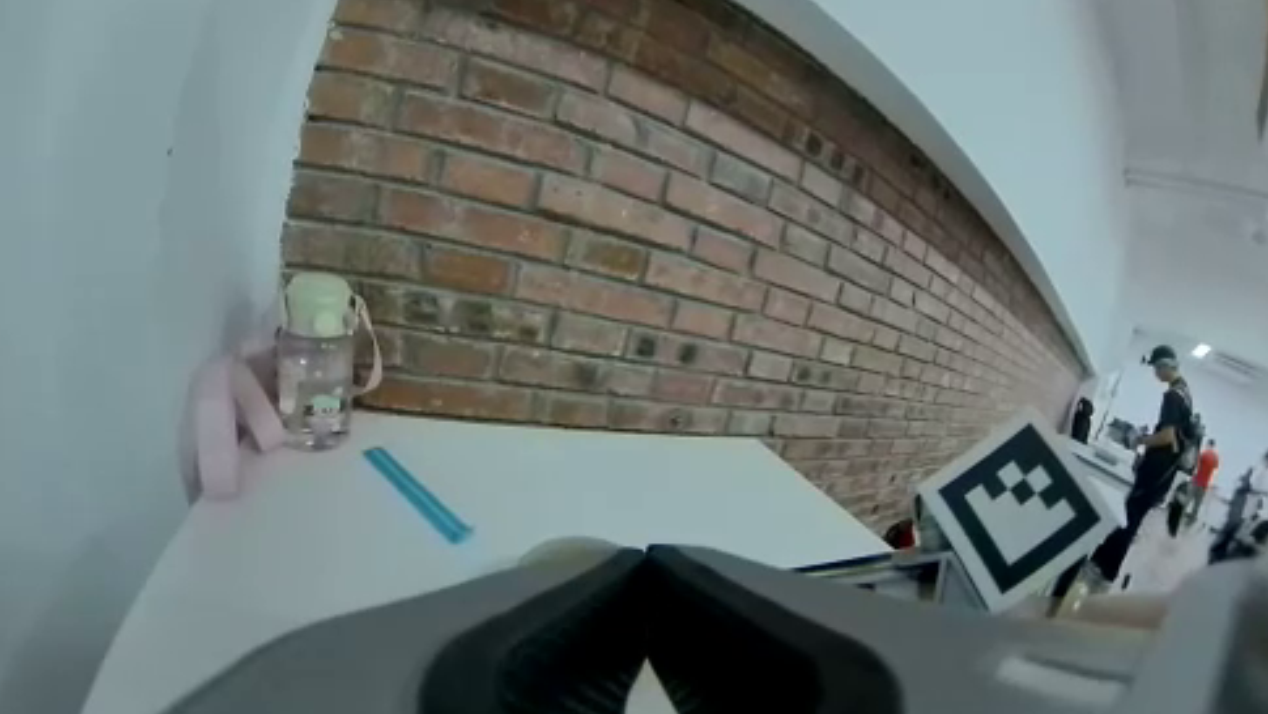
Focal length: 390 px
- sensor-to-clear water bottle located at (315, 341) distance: 32.7 cm
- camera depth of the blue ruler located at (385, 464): 38.3 cm
